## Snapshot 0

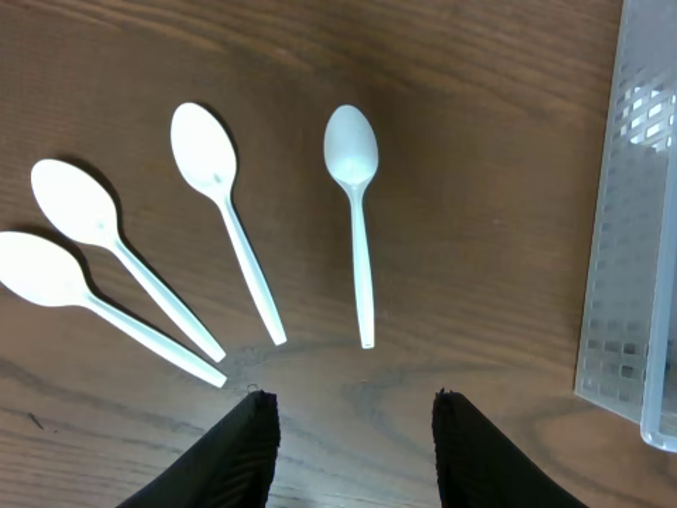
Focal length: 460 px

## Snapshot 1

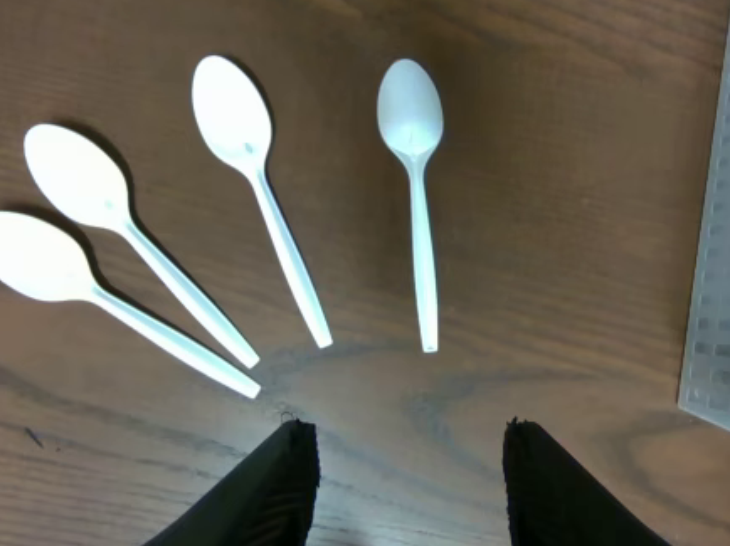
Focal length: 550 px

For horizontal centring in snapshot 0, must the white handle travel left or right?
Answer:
right
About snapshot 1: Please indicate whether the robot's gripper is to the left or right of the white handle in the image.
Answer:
right
